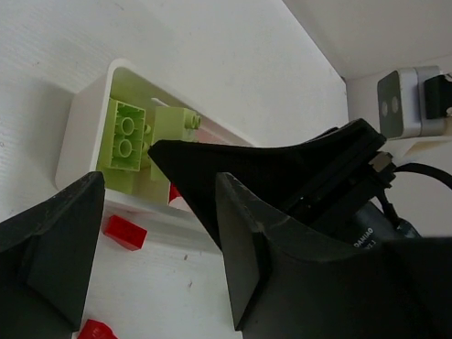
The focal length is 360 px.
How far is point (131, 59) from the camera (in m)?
0.341
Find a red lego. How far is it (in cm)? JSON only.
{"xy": [124, 232], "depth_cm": 28.6}
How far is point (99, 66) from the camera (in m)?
0.310
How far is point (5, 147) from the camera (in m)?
0.238
